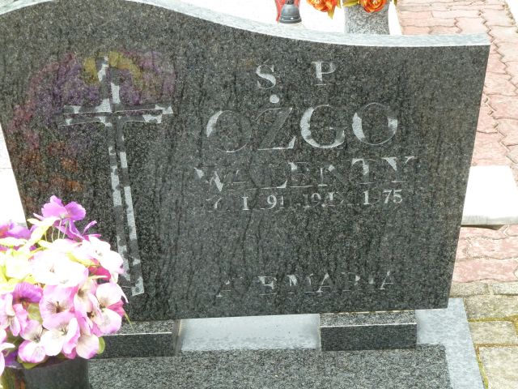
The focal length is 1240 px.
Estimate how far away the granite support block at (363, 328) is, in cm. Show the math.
Edges: (319, 332), (416, 329)
True size: about 21.0 cm
Size in pixels = sqrt((416 - 319)^2 + (332 - 329)^2) = 97 px
Depth = focal length * true size / size in pixels = 1240 * 21.0 / 97 = 268.5 cm
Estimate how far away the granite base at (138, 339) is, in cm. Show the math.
Edges: (104, 340), (178, 337)
True size: about 16.2 cm
Size in pixels = sqrt((178 - 104)^2 + (340 - 337)^2) = 74 px
Depth = focal length * true size / size in pixels = 1240 * 16.2 / 74 = 271.5 cm
